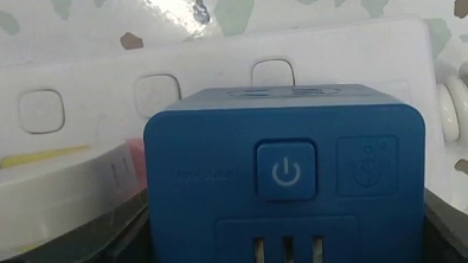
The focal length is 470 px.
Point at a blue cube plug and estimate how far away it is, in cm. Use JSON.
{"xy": [286, 191], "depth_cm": 9.7}
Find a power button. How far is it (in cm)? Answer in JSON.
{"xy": [286, 165], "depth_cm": 9.6}
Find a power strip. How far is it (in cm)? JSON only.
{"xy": [4, 209], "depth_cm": 11.2}
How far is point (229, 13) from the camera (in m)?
0.198
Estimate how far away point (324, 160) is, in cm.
9.7
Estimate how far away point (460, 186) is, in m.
0.205
